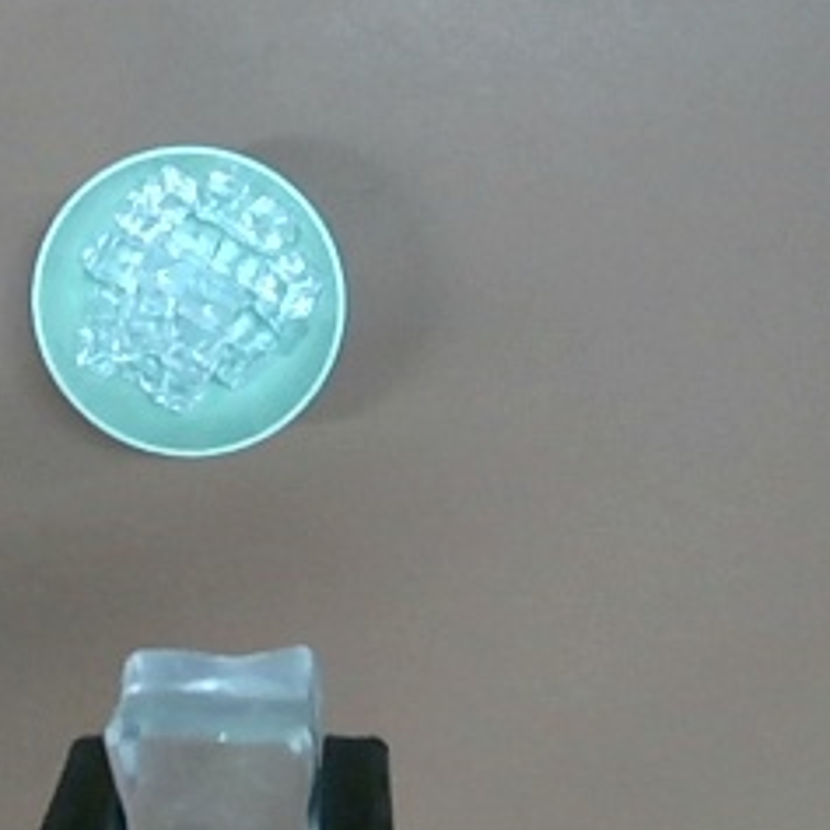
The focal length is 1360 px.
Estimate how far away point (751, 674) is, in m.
0.656
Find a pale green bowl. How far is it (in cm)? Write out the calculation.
Position in the image: (232, 418)
Edge pixels: (33, 302), (344, 302)
Apparent span = 344 - 33 = 311 px
True span ≈ 13.5 cm
Depth = focal length × true span / apparent span = 1360 × 13.5 / 311 = 59.0 cm
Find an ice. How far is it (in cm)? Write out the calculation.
Position in the image: (211, 733)
Edge pixels: (120, 787), (313, 787)
Apparent span = 313 - 120 = 193 px
True span ≈ 2.1 cm
Depth = focal length × true span / apparent span = 1360 × 2.1 / 193 = 14.8 cm
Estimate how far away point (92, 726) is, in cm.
66.1
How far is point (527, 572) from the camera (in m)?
0.649
